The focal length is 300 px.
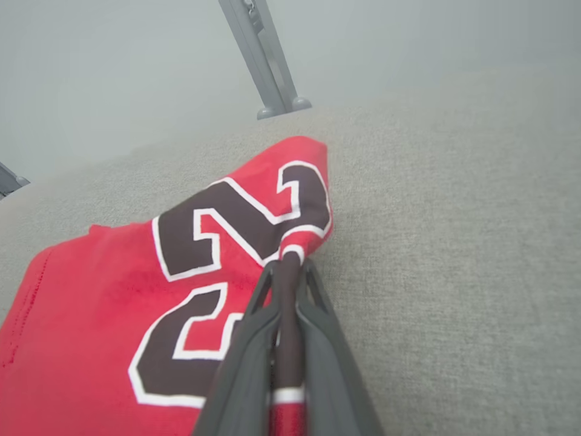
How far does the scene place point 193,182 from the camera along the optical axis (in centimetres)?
25.6

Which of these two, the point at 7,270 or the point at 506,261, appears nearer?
the point at 506,261

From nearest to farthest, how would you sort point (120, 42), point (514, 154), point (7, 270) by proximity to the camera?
point (514, 154) → point (7, 270) → point (120, 42)

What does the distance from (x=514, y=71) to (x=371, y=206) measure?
6.45 inches

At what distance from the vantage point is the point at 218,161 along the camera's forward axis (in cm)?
27.1

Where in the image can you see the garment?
(109, 315)

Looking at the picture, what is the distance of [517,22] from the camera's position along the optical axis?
441 millimetres

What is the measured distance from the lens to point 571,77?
19.7 cm

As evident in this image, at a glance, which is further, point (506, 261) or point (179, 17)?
point (179, 17)

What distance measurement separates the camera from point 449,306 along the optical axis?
115 millimetres

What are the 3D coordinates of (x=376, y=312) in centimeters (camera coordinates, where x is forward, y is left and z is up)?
(12.3, -3.6, -4.0)

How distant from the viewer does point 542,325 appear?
0.333ft

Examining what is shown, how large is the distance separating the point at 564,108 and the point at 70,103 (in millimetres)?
899

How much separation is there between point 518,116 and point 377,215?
0.366 ft

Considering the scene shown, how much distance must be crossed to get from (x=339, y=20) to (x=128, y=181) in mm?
418

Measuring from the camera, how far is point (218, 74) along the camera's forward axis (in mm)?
603

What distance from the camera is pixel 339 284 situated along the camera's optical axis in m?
0.14

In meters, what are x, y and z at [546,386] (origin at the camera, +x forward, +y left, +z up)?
(0.089, -0.082, -0.054)
